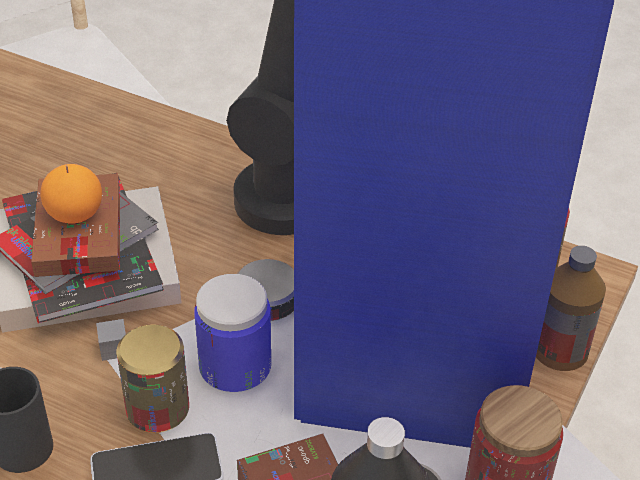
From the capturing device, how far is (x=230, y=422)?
4.303ft

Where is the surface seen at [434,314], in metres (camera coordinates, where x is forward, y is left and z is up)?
(1.154, -0.117, -0.076)

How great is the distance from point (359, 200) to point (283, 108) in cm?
37.3

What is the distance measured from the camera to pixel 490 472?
114.3 centimetres

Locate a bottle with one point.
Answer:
(572, 312)

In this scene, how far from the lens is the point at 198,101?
2.894 meters

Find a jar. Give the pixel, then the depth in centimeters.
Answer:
(233, 332), 127.3 centimeters

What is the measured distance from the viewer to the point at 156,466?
1.255 m

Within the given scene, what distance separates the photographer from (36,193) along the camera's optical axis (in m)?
1.527

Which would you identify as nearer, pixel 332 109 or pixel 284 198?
pixel 332 109

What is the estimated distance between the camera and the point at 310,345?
1219 millimetres

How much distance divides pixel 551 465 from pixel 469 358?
0.137 metres

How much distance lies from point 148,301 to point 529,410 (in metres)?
0.529

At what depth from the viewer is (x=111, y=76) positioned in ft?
7.129

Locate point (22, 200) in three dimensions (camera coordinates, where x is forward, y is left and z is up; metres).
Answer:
(1.516, 0.399, 0.053)

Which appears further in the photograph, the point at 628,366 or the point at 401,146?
the point at 628,366

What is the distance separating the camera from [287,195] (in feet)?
5.032

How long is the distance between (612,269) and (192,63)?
1753 mm

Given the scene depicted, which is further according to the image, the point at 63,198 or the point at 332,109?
the point at 63,198
